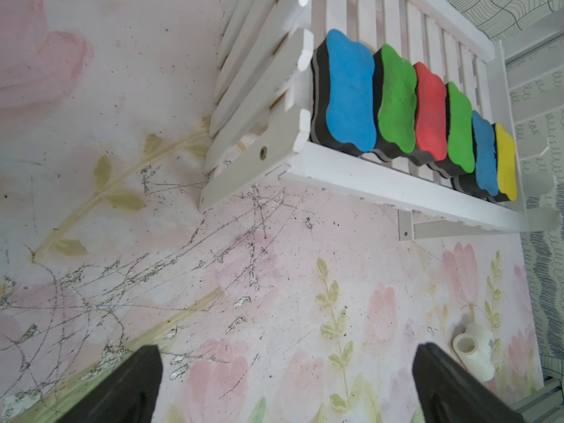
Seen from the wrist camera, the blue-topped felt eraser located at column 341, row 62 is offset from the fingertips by 3.3 centimetres right.
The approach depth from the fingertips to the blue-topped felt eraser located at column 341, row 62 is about 12.0 centimetres.
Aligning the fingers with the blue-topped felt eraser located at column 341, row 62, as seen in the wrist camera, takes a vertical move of 8.8 centimetres up.
